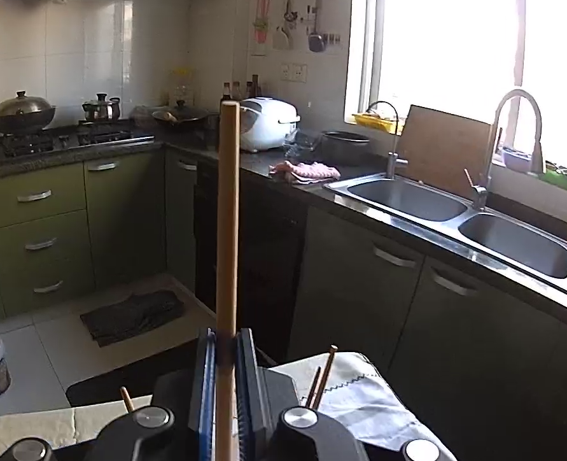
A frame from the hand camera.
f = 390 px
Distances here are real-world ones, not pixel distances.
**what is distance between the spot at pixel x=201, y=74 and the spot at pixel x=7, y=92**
3.7 ft

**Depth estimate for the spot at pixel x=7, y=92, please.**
5.1 ft

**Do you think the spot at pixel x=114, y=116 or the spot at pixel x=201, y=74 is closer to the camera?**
The spot at pixel x=114, y=116

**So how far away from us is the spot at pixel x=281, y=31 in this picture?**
5.9 ft

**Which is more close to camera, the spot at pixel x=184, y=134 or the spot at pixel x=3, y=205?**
The spot at pixel x=3, y=205

